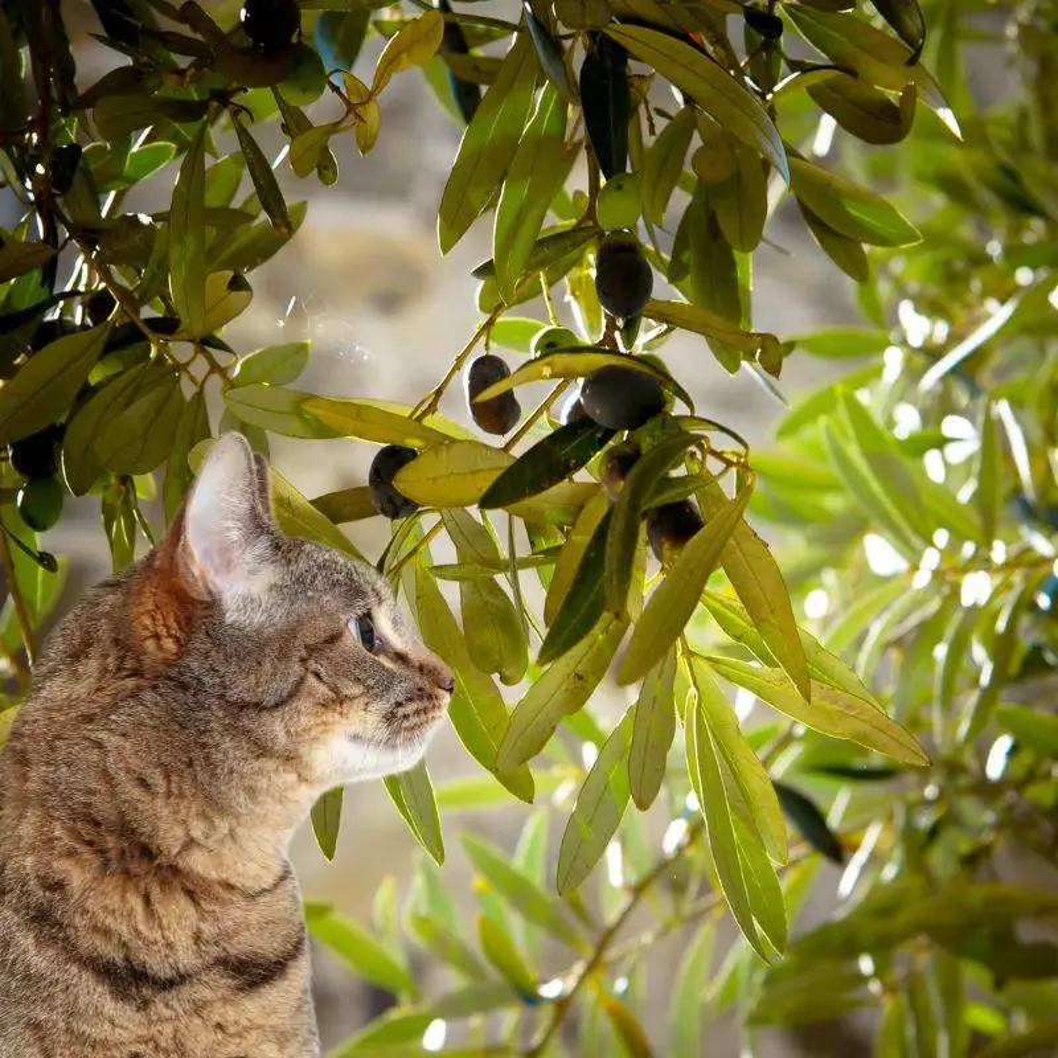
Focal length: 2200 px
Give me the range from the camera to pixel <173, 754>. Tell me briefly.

Depth: 54.2 centimeters.

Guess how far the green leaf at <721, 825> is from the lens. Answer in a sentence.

It's roughly 52.3 centimeters from the lens.

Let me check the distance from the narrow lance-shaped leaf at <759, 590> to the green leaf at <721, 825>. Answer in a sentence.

It comes to 7.0 centimeters.

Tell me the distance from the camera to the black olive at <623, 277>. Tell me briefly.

Close to 50.8 centimeters.

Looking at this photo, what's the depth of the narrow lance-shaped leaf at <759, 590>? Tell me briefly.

Roughly 48.3 centimeters from the viewpoint.

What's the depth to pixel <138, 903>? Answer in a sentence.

It's about 53.1 centimeters away.

